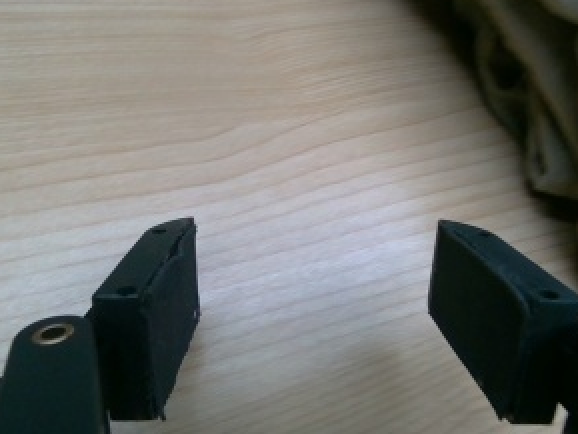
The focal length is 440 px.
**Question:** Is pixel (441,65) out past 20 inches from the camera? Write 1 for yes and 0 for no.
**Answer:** 0

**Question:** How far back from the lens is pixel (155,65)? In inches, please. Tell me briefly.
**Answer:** Pixel (155,65) has a depth from the camera of 6.4 inches.

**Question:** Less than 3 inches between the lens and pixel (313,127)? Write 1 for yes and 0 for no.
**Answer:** 0

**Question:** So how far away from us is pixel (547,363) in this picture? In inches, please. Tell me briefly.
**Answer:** The depth of pixel (547,363) is 2.8 inches.

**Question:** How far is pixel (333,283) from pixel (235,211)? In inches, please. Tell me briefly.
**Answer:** distance from pixel (333,283) to pixel (235,211) is roughly 1.4 inches

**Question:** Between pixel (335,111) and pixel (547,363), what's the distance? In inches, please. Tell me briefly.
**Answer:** Between pixel (335,111) and pixel (547,363), the distance is 4.5 inches.

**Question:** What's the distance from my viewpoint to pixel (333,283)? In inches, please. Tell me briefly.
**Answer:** The depth of pixel (333,283) is 4.9 inches.

